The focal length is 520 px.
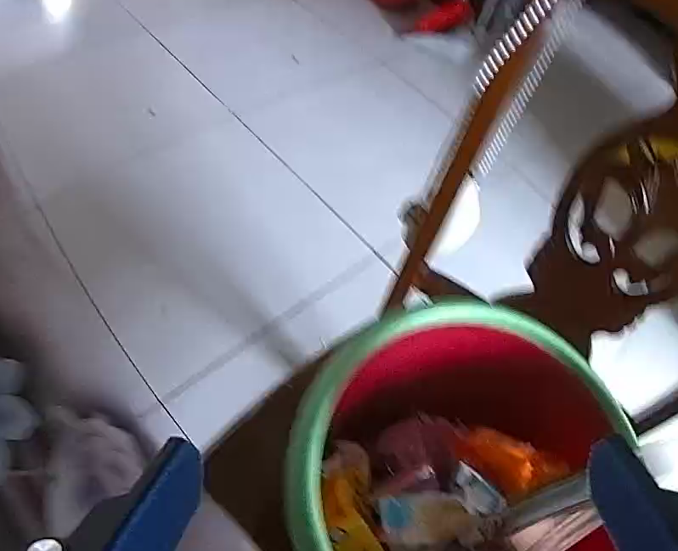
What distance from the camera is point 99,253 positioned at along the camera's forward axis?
1094 millimetres

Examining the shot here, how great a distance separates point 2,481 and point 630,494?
219 mm

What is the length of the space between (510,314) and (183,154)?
44.59 inches

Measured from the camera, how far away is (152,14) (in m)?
1.664

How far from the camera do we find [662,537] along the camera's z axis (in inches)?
2.65

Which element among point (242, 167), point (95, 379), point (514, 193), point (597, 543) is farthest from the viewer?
point (514, 193)

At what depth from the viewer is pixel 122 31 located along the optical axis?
5.182ft

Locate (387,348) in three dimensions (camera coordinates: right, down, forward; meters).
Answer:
(0.030, 0.046, 0.330)

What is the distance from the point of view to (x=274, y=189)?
1.286m

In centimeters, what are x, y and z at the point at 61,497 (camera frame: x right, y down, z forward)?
(-11.3, 8.6, 17.4)

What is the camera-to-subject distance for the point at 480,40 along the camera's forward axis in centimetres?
190.4

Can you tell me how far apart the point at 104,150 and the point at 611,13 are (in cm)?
293.5

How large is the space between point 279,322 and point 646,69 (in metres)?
2.410

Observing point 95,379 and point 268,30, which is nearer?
point 95,379

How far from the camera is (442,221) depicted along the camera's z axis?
21.20 inches

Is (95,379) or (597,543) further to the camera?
(597,543)

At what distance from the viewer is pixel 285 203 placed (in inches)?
49.91

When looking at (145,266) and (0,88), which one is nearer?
(145,266)

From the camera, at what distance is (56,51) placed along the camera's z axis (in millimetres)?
1476

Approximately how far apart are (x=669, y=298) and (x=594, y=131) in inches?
62.35

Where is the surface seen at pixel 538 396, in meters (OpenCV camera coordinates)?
(0.158, 0.096, 0.390)

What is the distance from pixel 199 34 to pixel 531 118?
119.2 cm

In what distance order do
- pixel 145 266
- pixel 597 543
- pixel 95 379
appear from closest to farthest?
pixel 95 379 → pixel 597 543 → pixel 145 266
